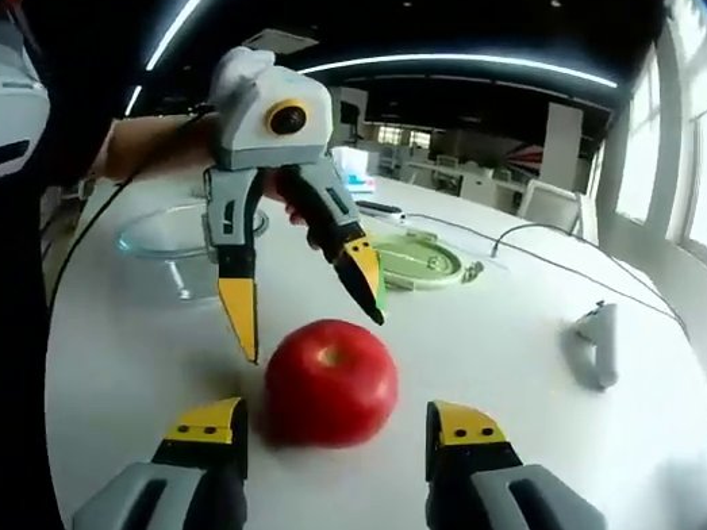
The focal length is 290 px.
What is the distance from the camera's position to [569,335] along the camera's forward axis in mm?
257

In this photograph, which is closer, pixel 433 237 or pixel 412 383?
pixel 412 383

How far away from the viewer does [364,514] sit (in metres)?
0.098

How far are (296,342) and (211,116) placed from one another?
0.220 meters

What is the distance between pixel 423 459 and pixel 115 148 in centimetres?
38.2

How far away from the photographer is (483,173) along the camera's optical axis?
3456 mm

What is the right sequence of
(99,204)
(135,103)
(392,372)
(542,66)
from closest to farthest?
(392,372), (99,204), (542,66), (135,103)

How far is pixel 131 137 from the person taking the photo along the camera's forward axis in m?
0.208

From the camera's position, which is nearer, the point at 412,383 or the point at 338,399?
the point at 338,399

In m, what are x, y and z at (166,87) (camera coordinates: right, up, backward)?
(-3.524, 3.456, -3.834)

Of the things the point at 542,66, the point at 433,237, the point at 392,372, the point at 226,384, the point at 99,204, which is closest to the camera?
the point at 392,372

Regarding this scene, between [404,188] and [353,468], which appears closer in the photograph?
[353,468]

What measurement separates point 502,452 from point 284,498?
0.103 metres

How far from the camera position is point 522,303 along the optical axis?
318 millimetres

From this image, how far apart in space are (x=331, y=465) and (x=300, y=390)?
51 millimetres

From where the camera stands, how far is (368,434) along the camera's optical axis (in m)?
0.120

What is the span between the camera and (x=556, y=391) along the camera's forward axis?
179 millimetres

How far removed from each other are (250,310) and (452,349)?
0.169 m

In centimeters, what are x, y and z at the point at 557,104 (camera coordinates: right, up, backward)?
(351.3, 273.6, -338.6)

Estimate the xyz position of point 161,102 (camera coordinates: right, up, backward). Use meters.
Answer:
(-3.824, 3.335, -4.123)

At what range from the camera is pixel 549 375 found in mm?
199

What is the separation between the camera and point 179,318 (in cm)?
21.5

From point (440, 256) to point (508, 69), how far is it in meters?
4.564
